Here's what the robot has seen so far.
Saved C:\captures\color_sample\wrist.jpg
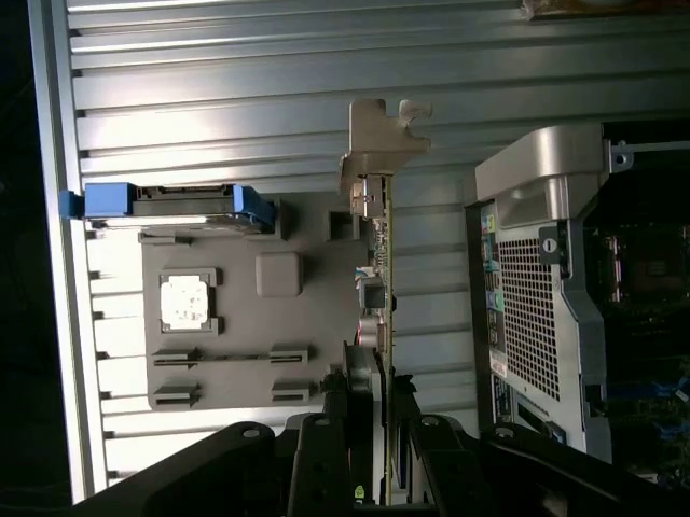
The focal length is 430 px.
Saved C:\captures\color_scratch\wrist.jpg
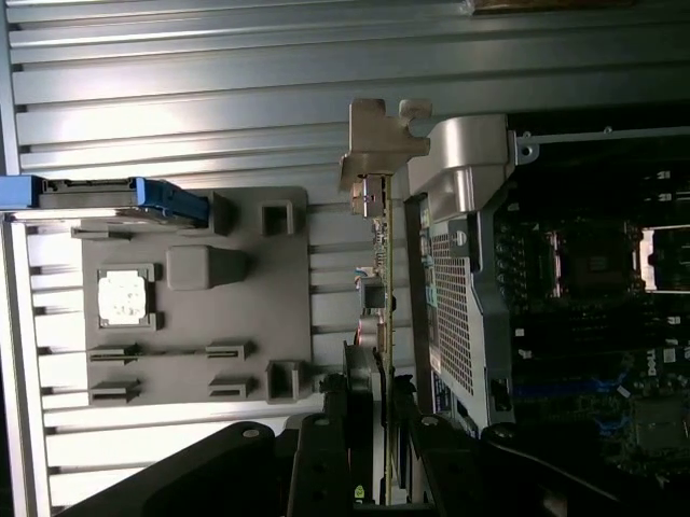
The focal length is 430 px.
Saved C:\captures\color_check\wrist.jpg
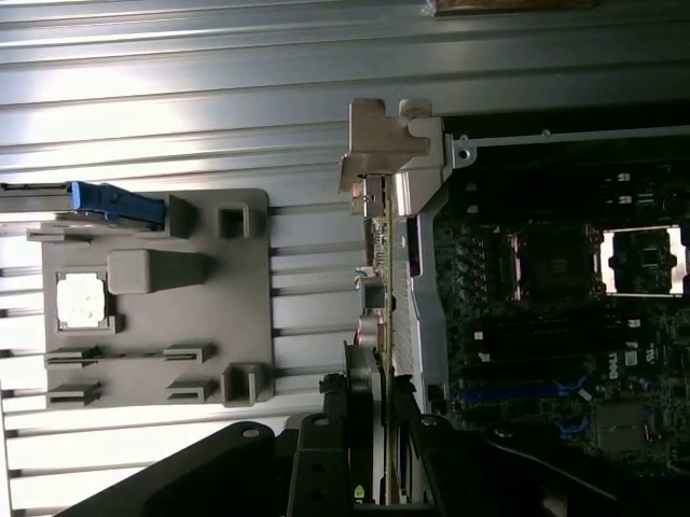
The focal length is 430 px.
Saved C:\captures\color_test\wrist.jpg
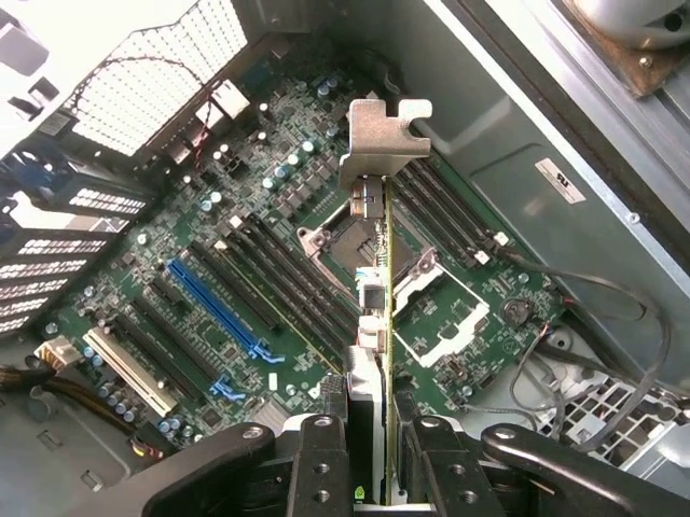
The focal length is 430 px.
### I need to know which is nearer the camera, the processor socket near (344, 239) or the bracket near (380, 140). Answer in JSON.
{"estimate": "bracket"}

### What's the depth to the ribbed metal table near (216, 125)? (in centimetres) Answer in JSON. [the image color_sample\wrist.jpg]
{"estimate_cm": 41.9}

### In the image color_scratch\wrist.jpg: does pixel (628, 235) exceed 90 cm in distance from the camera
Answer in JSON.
{"estimate": false}

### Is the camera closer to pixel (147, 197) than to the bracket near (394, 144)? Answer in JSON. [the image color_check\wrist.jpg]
{"estimate": false}

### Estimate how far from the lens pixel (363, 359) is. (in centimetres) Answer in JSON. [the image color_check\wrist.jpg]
{"estimate_cm": 15.4}

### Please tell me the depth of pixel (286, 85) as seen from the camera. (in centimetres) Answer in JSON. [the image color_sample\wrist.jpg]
{"estimate_cm": 41.9}

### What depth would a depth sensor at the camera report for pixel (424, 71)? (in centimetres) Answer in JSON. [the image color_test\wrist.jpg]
{"estimate_cm": 25.9}

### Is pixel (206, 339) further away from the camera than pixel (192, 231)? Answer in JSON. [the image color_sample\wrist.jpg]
{"estimate": true}

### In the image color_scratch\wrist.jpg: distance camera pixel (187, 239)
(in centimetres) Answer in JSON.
{"estimate_cm": 41.0}

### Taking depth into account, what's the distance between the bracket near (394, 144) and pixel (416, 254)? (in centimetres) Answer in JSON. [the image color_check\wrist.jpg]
{"estimate_cm": 14.4}

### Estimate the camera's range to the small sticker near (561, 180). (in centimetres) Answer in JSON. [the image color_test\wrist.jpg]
{"estimate_cm": 22.5}

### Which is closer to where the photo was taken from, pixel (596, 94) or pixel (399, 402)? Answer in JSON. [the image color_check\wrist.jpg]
{"estimate": "pixel (399, 402)"}

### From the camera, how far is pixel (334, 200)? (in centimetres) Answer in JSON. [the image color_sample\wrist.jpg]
{"estimate_cm": 41.3}

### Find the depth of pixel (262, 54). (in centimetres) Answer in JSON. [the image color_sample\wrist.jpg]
{"estimate_cm": 41.9}

